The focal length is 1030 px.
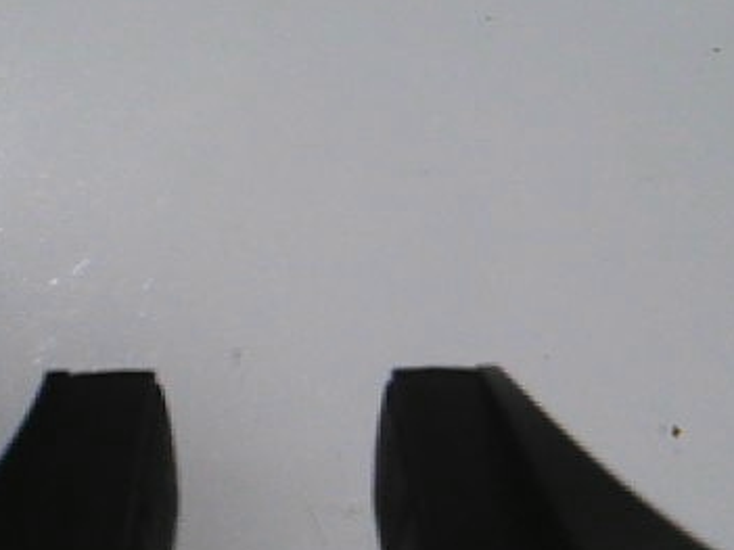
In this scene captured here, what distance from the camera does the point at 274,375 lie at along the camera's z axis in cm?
35.1

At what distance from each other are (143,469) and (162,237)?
0.903 ft

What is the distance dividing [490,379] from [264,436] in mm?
233

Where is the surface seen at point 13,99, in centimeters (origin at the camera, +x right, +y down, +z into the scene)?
(-13.4, -6.6, 37.7)

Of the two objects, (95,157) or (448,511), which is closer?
(448,511)

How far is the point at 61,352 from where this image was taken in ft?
1.113

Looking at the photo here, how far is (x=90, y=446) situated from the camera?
0.097 metres

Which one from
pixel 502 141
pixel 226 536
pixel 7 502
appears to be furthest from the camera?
pixel 502 141

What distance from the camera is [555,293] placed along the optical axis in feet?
1.265

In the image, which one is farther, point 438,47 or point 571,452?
point 438,47

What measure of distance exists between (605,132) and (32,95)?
22.6 cm

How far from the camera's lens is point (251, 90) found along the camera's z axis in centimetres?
39.9

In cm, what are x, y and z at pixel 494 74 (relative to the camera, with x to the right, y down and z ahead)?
(5.2, -8.2, 42.5)

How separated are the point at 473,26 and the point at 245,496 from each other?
8.63 inches

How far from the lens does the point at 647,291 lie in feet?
1.290

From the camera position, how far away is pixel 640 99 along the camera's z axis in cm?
43.3

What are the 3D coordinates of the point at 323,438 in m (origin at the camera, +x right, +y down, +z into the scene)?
(-0.015, 0.053, 0.345)

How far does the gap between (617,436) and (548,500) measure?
0.939 feet

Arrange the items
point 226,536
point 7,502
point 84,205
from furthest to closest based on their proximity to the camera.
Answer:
point 84,205, point 226,536, point 7,502

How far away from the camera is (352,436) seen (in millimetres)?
348

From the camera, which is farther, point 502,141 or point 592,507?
point 502,141

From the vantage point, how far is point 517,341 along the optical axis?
1.228 ft

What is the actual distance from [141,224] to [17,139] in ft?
0.192
